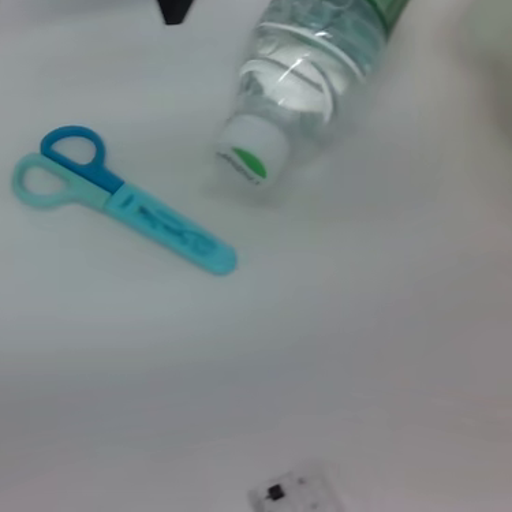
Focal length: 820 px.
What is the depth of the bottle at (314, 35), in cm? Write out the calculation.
True size: about 5.8 cm
Edge pixels: (269, 5), (369, 72)
Size in pixels = sqrt((369 - 269)^2 + (72 - 5)^2) = 120 px
Distance = focal length * true size / size in pixels = 820 * 5.8 / 120 = 39.6 cm
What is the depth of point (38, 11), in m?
0.489
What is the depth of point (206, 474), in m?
0.318
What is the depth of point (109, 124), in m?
0.431
